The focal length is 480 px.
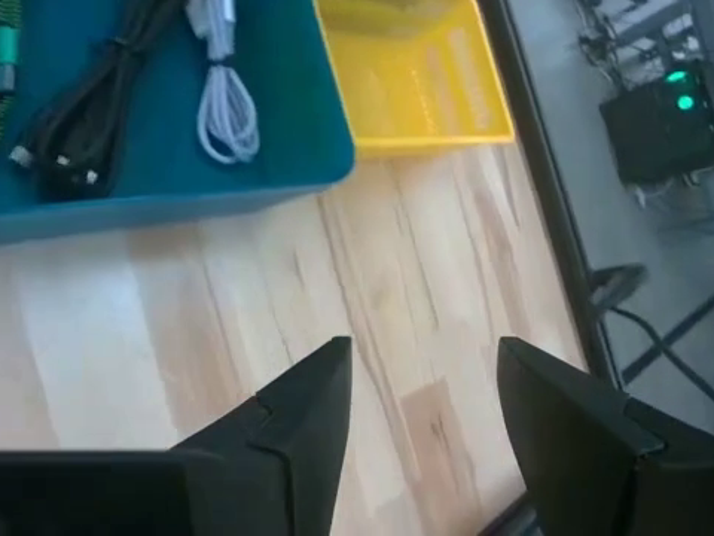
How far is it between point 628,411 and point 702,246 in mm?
4199

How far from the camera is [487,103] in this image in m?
0.353

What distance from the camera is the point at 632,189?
9.696 feet

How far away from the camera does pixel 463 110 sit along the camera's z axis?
36.6cm

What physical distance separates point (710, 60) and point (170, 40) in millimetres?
3216

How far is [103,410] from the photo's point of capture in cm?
21.6

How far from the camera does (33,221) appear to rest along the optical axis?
0.173 meters

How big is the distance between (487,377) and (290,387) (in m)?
0.321

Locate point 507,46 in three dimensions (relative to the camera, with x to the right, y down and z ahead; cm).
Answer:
(14.8, -21.6, 46.6)

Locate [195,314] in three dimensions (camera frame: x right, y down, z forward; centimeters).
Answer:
(-8.1, 2.4, 24.7)

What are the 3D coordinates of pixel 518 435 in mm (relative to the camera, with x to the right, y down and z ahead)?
(32, 33, 93)

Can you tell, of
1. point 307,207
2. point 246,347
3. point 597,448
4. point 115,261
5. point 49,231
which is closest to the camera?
point 597,448

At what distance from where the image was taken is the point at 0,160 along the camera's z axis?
0.691 ft

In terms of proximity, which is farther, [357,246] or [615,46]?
[615,46]

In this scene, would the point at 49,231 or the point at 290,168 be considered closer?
the point at 49,231

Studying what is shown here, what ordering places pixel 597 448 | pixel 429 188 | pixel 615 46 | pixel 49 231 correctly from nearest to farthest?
pixel 597 448 → pixel 49 231 → pixel 429 188 → pixel 615 46

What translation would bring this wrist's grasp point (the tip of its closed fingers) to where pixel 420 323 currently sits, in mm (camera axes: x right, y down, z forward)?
(28, 20, 230)

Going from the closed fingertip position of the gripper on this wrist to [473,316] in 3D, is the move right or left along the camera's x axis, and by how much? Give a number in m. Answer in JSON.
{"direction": "right", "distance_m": 0.075}

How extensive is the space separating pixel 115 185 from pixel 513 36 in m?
0.403

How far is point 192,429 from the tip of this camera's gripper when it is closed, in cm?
16.9

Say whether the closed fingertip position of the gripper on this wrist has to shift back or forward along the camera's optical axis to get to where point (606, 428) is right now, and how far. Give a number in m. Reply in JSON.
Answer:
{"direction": "back", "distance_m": 0.044}

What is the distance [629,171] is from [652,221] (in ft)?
1.446

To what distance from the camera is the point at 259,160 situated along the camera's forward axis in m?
0.283

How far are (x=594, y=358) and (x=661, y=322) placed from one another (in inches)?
112.12

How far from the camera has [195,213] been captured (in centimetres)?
23.6

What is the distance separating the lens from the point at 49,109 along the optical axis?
215 millimetres

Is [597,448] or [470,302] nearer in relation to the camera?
[597,448]
